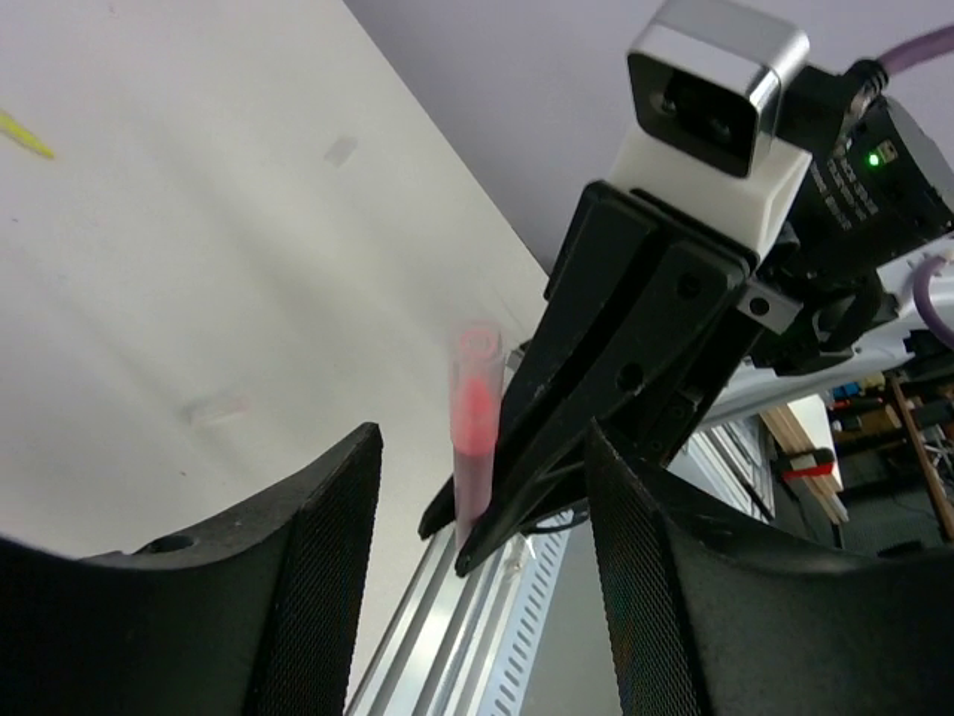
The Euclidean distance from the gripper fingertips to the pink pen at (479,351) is 2.8 cm.
